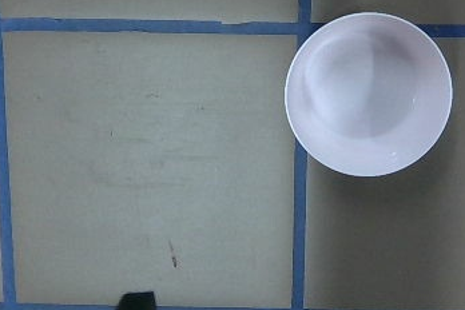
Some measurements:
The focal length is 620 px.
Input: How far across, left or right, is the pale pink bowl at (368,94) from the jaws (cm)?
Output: Right: 4.3 centimetres
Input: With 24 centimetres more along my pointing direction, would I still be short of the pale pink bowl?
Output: Yes
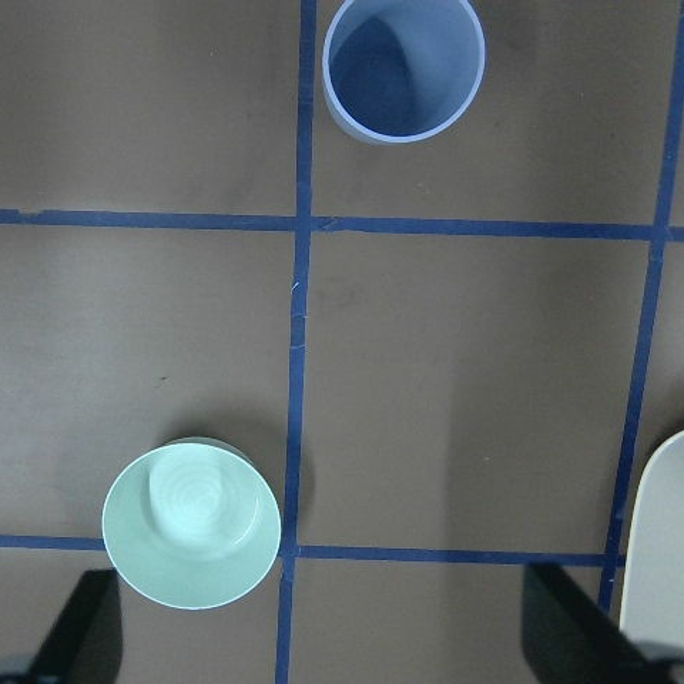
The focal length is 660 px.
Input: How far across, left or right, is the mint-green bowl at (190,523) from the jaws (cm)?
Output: Left: 7.0 centimetres
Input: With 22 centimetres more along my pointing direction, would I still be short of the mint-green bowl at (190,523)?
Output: Yes
